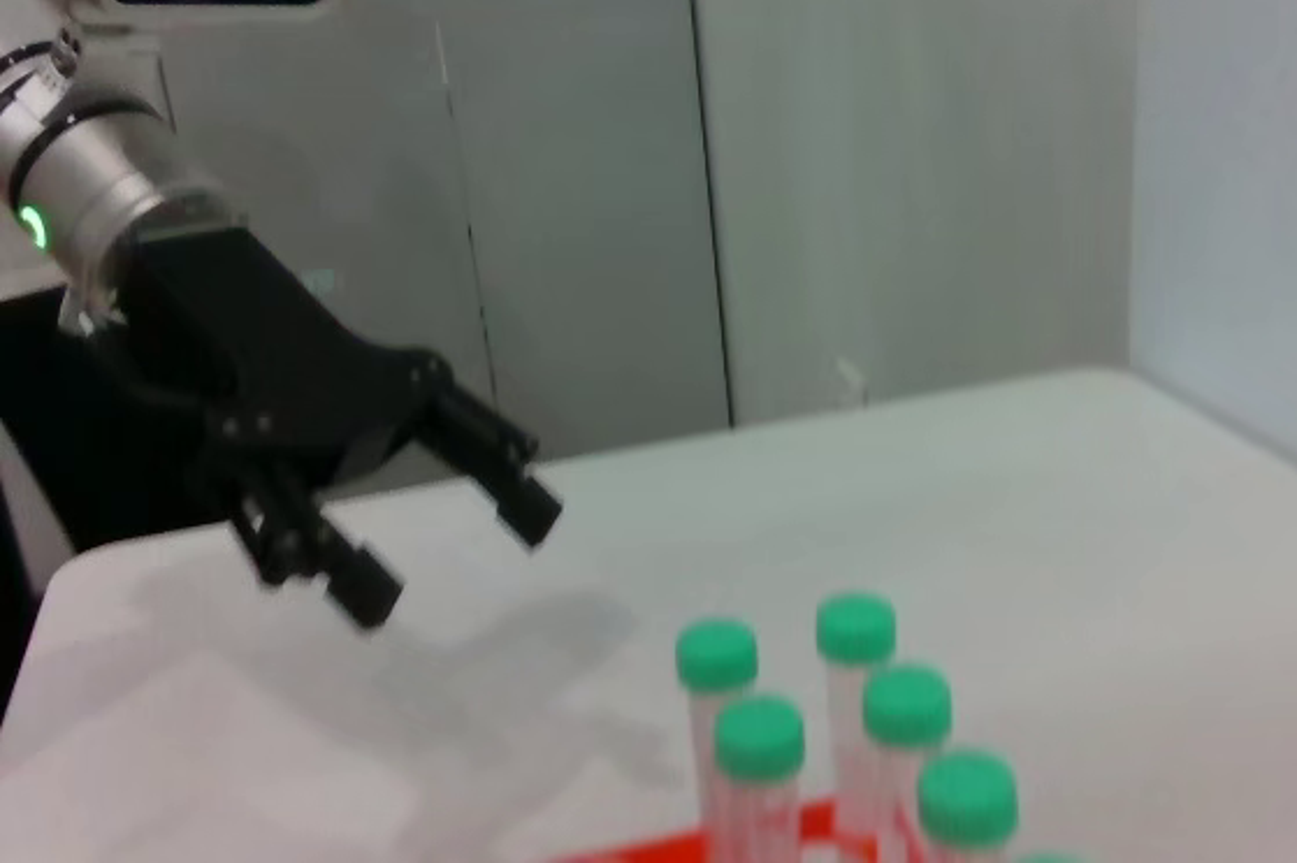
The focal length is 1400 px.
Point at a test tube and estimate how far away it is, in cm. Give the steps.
Pixel: (966, 787)
Opposite edges: (919, 807), (1017, 807)
Apparent size = 1017 - 919 = 98 px
Actual size ≈ 2.0 cm
Distance = focal length × actual size / apparent size = 1400 × 2.0 / 98 = 28.6 cm
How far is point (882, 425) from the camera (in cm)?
75.2
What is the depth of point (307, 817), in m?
0.483
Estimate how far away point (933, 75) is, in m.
1.302
